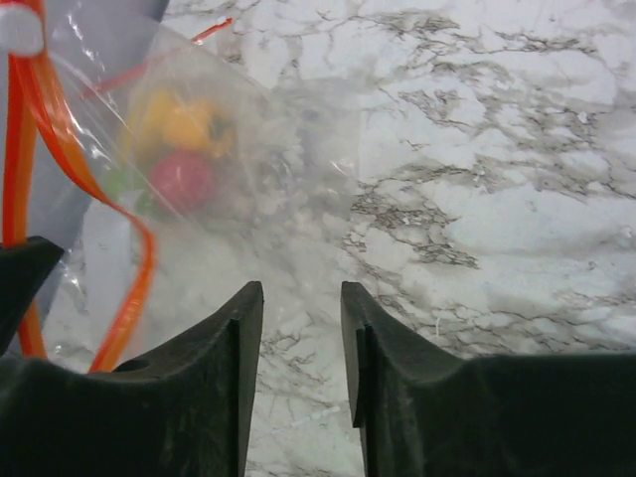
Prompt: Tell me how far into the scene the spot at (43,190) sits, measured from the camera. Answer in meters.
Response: 0.563 m

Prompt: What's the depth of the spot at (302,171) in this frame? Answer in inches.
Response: 19.2 in

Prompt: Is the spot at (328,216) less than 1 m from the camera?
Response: yes

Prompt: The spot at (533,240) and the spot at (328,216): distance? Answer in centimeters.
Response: 22.2 cm

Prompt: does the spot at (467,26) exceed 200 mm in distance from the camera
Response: yes

